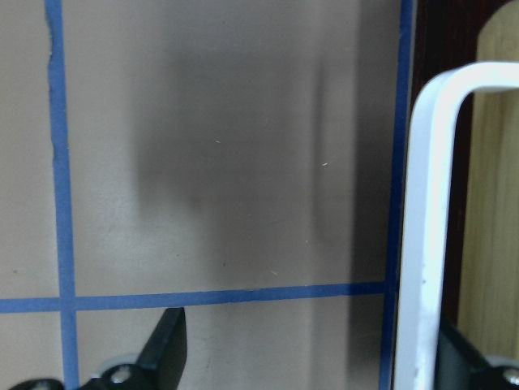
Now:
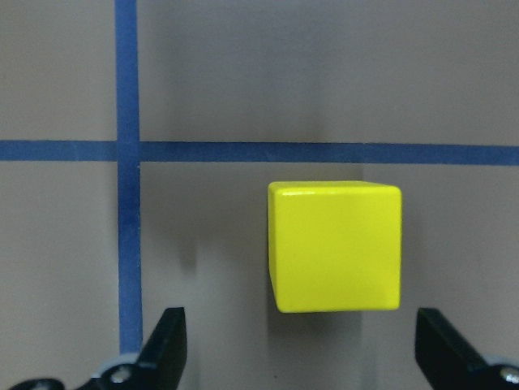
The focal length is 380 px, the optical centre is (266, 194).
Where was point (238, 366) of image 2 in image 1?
out of view
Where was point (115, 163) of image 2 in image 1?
out of view
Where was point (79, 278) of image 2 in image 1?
out of view
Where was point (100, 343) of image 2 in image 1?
out of view
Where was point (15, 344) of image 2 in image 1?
out of view
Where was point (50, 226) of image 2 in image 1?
out of view
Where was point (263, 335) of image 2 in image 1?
out of view
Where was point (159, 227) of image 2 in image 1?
out of view
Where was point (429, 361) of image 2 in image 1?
on the gripper
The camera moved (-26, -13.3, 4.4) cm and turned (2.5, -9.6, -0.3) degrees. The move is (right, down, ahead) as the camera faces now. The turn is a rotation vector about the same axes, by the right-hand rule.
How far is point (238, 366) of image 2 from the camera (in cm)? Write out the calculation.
Same point in image 1: out of view, so can't triangulate
Depth ≈ 21.2 cm
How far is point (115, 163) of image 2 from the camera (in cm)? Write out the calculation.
Same point in image 1: out of view, so can't triangulate
Depth ≈ 19.8 cm
